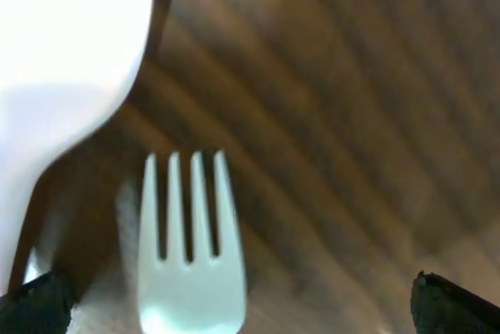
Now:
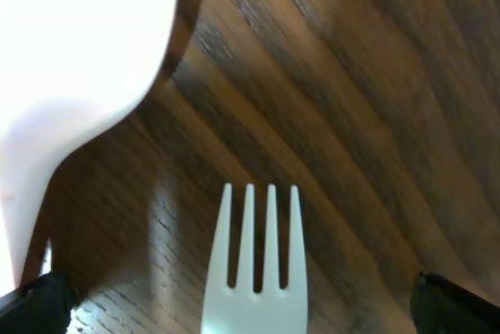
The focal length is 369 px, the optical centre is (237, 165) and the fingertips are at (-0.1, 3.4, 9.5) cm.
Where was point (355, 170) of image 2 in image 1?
[278, 130]
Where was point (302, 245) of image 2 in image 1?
[231, 210]
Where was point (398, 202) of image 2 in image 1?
[326, 160]
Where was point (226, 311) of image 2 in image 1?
[162, 286]
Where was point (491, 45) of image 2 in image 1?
out of view
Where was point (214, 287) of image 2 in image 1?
[146, 263]
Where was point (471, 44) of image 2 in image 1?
out of view
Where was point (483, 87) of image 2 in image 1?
[394, 36]
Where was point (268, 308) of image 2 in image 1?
[202, 278]
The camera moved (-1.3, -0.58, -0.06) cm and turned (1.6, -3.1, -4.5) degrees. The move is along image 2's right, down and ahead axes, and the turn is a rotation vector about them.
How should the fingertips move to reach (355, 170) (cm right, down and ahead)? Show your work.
In image 1: (278, 130)
Lens distortion: small
Without the rotation = (278, 130) rotated by (-1.6, 3.1, 4.5) degrees = (300, 144)
Parallax in x = 300 - 355 = -55 px
Pixels from centre = 300 - 237 = 63 px
Depth = (focal length × move right - pixels from centre × move ahead) / parallax = (369 × (-1.3) - 63 × (-0.06)) / (-55) = (-479.7 - (-3.78)) / (-55) = -475.92 / (-55) = 8.7 cm
Right of the camera = (x - centre x) × depth / focal length = (355 - 237) × 8.7 / 369 = 2.8 cm
Down from the camera = (y - centre y) × depth / focal length = (170 - 165) × 8.7 / 369 = 0.1 cm
Offset = (right, down, depth) - fingertips = (2.8, 0.1, 8.7) - (-0.1, 3.4, 9.5) = (2.9, -3.3, -0.8) cm
Between the fingers? no
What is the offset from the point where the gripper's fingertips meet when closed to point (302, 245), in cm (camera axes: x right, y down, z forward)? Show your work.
In image 1: (231, 210)
Lens distortion: small
Without the rotation = (231, 210) rotated by (-1.6, 3.1, 4.5) degrees = (247, 221)
Parallax in x = 247 - 302 = -55 px
Pixels from centre = 247 - 237 = 10 px
Depth = (focal length × move right - pixels from centre × move ahead) / parallax = (369 × (-1.3) - 10 × (-0.06)) / (-55) = (-479.7 - (-0.6)) / (-55) = -479.1 / (-55) = 8.7 cm
Right of the camera = (x - centre x) × depth / focal length = (302 - 237) × 8.7 / 369 = 1.5 cm
Down from the camera = (y - centre y) × depth / focal length = (245 - 165) × 8.7 / 369 = 1.9 cm
Offset = (right, down, depth) - fingertips = (1.5, 1.9, 8.7) - (-0.1, 3.4, 9.5) = (1.6, -1.5, -0.8) cm
Between the fingers? maybe
